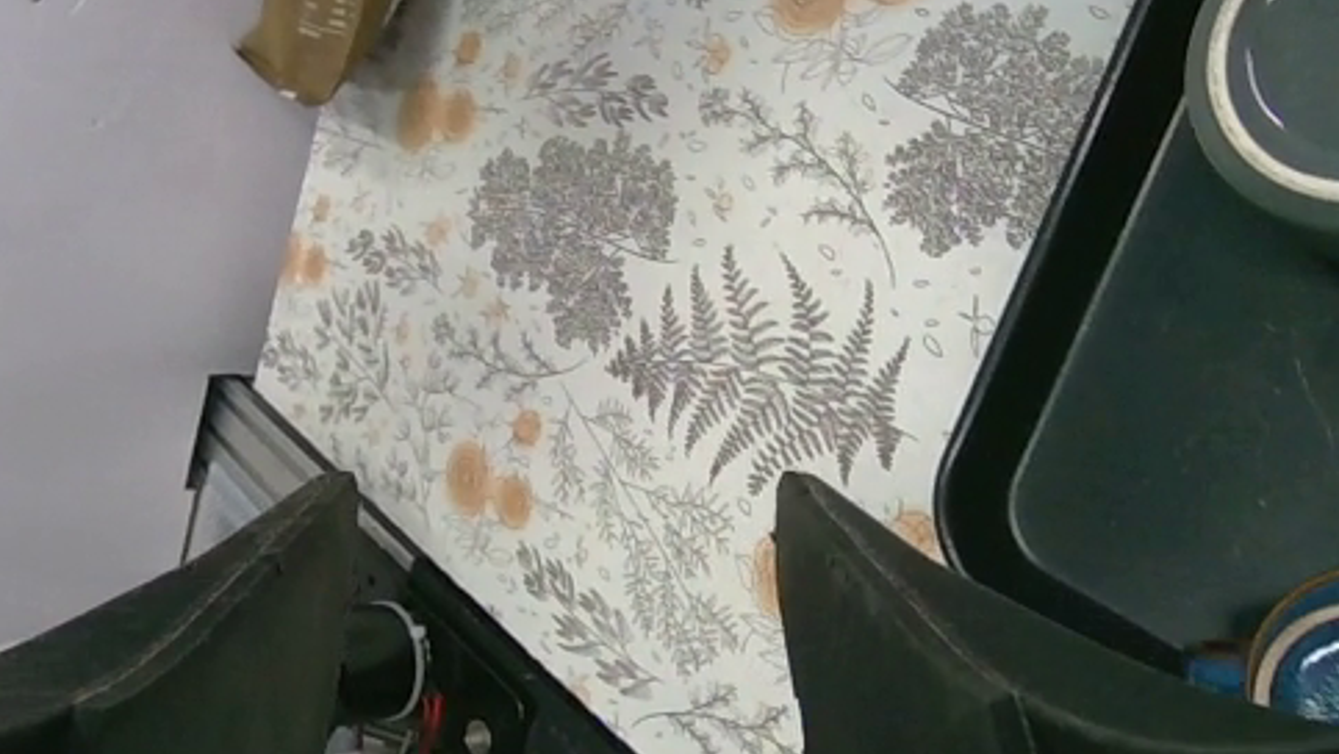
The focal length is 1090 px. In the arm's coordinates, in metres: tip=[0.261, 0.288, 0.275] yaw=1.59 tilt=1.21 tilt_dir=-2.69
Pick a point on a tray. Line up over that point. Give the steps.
Tray: pixel (1157, 489)
Where the gripper would land: (1226, 510)
Error right in the picture ≈ -0.019 m
Error up in the picture ≈ 0.007 m
Picture right, in the arm's axes = (cos(yaw), sin(yaw)) = (cos(1.59), sin(1.59)) = (-0.019, 1.000)
Picture up, in the arm's axes = (-sin(yaw), cos(yaw)) = (-1.000, -0.019)
Move = error right × picture right + error up × picture up = -0.019 × (-0.019, 1.000) + 0.007 × (-1.000, -0.019) = (-0.007, -0.019) m
Goal = tip + move = (0.261, 0.288) + (-0.007, -0.019) = (0.254, 0.269) m
Distance to move = √((-0.007)² + (-0.019)²) = 0.02025 m
Lined up before moving (within 0.02 m)? 0.02025 ≥ 0.02, so no
